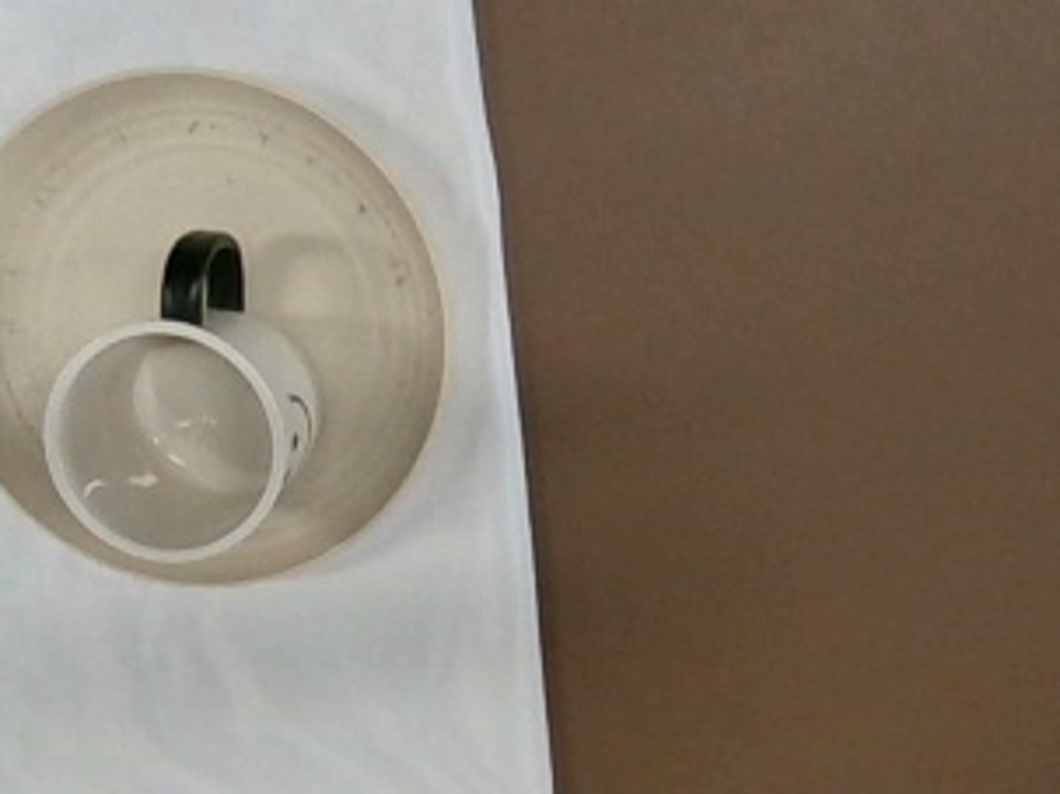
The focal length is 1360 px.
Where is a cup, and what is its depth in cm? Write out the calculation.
Position in the image: (183, 414)
Endpoints: (86, 527), (275, 326)
Size in the image = sqrt((275 - 86)**2 + (527 - 326)**2) = 276 px
Physical size ~ 11.3 cm
Distance = focal length * physical size / size in the image = 1360 * 11.3 / 276 = 55.7 cm
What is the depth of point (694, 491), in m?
0.615
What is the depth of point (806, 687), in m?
0.631
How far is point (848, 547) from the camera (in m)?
0.617
